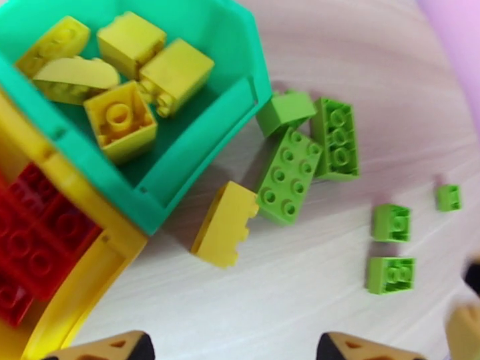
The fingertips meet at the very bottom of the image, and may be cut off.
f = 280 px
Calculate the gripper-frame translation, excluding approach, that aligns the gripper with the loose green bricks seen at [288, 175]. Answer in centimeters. Right 3.5cm, up 1.7cm.
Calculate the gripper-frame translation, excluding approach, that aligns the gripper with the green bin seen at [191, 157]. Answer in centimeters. Left 2.5cm, up 3.9cm.
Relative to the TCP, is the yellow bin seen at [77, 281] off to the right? No.
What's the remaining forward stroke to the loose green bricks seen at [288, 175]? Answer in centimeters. Approximately 11.9cm.
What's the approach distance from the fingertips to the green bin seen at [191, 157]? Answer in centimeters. Approximately 8.9cm.
